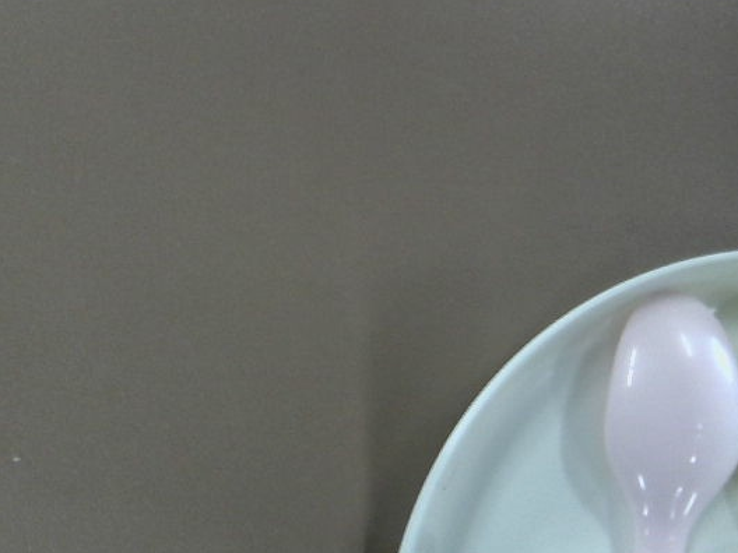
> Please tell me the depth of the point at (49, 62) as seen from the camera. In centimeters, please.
16.8 cm
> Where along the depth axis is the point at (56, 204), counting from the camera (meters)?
0.167 m
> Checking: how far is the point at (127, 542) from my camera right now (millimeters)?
164 mm
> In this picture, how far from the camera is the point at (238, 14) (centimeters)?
17.2 cm
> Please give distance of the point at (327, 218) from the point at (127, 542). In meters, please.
0.097 m
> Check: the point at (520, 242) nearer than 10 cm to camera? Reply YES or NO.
NO
